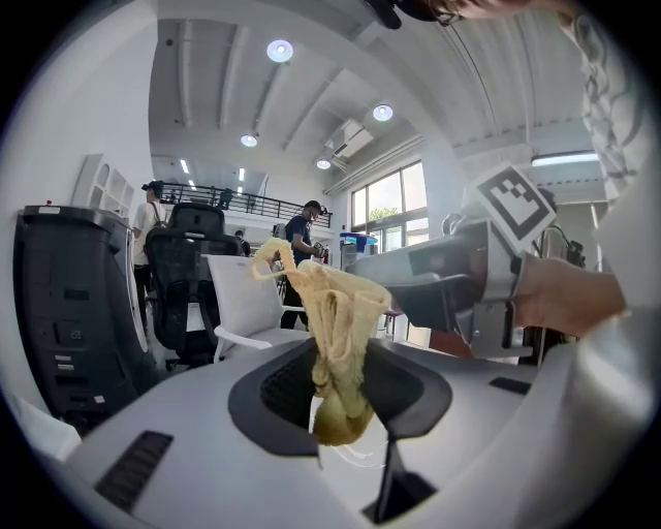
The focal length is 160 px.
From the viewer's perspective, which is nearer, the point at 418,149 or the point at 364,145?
the point at 418,149

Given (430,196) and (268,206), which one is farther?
(268,206)

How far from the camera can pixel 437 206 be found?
3288 millimetres

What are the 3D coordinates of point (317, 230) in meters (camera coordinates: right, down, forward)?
(-0.611, -1.373, 6.338)

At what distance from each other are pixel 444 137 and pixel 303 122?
4.524 m

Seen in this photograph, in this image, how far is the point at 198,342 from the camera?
62.8cm

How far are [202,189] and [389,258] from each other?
6221 millimetres

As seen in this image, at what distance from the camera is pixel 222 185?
15.746 feet

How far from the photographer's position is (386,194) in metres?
4.901

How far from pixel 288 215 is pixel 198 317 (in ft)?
18.245

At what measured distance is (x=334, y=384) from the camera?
8.3 cm

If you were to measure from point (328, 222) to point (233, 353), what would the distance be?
254.48 inches

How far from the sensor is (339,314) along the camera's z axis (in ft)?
0.282

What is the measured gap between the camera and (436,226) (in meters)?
3.357

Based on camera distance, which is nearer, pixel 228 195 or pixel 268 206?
pixel 228 195

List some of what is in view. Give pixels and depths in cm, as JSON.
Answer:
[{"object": "bunched yellow cloth", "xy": [339, 350], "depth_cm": 8.2}]

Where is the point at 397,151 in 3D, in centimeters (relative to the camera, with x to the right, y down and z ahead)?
(189.7, -332.1, 382.6)

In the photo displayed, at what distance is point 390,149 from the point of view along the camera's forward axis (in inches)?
150.97
